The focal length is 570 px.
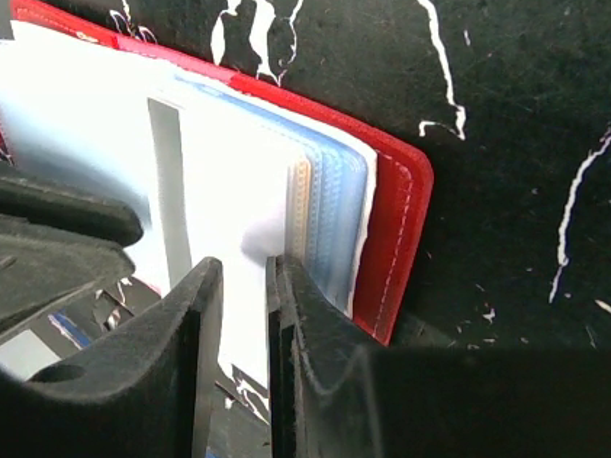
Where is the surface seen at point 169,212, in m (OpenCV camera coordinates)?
(-0.042, -0.005, 0.174)

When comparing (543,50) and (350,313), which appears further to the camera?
(350,313)

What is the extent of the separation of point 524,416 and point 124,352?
0.202 ft

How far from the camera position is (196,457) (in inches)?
3.58

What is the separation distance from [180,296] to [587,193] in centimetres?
7.7

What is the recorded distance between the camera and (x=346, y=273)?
14.5cm

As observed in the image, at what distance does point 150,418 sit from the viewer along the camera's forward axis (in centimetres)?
5.5

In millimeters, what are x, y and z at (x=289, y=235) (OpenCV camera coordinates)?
(-4, 2, 146)

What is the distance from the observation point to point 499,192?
0.12 meters

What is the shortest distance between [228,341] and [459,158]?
4.33 inches

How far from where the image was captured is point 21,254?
166 millimetres

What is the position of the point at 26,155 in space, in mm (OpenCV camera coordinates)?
(-98, -26, 193)

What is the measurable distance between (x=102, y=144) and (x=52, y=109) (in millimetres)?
20

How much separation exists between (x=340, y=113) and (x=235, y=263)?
0.195 ft

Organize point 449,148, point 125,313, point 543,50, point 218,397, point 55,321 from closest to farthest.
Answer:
point 543,50 → point 449,148 → point 218,397 → point 125,313 → point 55,321

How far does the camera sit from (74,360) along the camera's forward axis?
0.08 metres

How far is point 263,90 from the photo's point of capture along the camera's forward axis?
140 mm

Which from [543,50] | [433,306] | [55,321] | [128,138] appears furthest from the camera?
[55,321]

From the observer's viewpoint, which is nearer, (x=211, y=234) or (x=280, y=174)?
(x=280, y=174)

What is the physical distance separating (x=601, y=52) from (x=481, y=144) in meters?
0.03

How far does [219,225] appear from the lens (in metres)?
0.16

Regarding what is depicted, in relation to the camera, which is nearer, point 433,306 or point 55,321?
point 433,306

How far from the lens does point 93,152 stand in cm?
17.8
